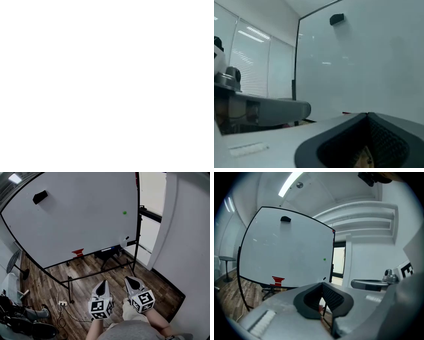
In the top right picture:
Relative to the camera, point [278, 42] sits at a depth of 353 cm.
Relative to the camera, point [372, 3] sits at a depth of 51 cm.
Relative to the camera, point [280, 118] sits at a depth of 16 cm.
Relative to the camera, point [286, 90] sits at a depth of 405 cm.
Relative to the camera, point [414, 33] sits at a depth of 36 cm.
Relative to the camera, point [269, 109] sits at a depth of 15 cm.
